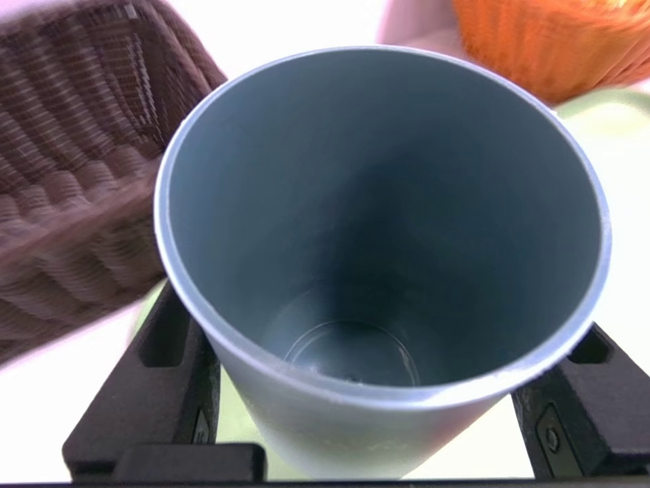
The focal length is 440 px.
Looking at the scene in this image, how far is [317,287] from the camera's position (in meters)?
0.153

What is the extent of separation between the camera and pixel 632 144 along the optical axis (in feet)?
0.974

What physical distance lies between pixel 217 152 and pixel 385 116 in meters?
0.040

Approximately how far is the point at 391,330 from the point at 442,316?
0.033 m

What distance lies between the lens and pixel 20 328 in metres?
0.211

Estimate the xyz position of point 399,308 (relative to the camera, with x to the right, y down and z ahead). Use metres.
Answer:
(0.026, 0.022, 0.152)

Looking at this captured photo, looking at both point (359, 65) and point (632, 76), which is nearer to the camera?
point (359, 65)

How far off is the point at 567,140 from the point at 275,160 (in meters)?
0.061

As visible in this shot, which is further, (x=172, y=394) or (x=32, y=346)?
(x=32, y=346)

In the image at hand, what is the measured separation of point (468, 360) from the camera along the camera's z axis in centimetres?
11.7

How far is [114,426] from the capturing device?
2.71 inches

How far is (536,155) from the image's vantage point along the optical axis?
83 mm

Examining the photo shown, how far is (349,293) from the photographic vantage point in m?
0.158

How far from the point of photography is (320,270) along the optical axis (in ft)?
0.484

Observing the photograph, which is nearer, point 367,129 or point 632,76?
point 367,129

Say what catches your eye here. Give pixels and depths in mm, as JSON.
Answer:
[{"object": "blue-grey cup", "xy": [382, 224], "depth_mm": 130}]

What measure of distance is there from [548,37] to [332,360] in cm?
25.6

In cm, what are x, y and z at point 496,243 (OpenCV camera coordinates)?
(3.9, 0.0, 10.1)
